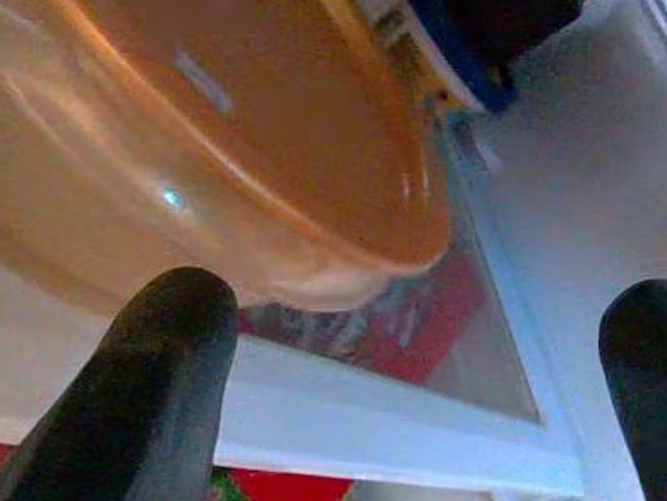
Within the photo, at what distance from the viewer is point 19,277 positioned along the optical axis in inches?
5.07

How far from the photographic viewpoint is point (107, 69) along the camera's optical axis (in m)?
0.104

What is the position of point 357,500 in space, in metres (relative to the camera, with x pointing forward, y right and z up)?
(0.429, 0.015, -0.156)

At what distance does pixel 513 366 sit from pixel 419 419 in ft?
0.439

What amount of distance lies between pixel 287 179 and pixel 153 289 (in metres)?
0.036

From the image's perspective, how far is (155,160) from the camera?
11.3cm

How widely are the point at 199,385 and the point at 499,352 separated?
0.308 meters

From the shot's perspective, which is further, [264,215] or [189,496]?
[264,215]

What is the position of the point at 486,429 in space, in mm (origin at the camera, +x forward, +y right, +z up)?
(289, 65, -76)

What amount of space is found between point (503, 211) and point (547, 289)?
64 millimetres

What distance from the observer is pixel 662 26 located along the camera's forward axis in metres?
0.427

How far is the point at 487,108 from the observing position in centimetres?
42.1

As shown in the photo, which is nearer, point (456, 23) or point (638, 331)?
point (638, 331)

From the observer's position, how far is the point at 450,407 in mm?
273

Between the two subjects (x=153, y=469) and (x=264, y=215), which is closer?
(x=153, y=469)

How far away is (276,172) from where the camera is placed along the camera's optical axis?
0.394 feet

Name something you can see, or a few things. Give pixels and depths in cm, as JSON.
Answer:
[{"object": "orange bowl", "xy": [179, 93], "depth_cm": 10.7}]

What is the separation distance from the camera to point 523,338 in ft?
1.242
